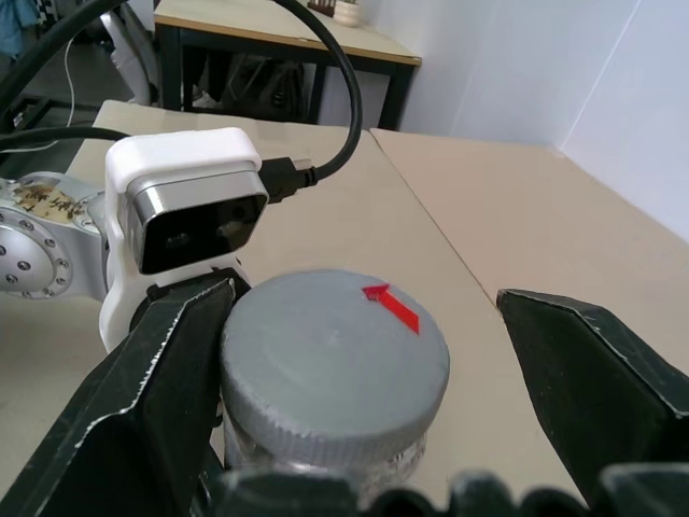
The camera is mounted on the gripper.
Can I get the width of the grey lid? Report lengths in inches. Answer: 1.7 inches.
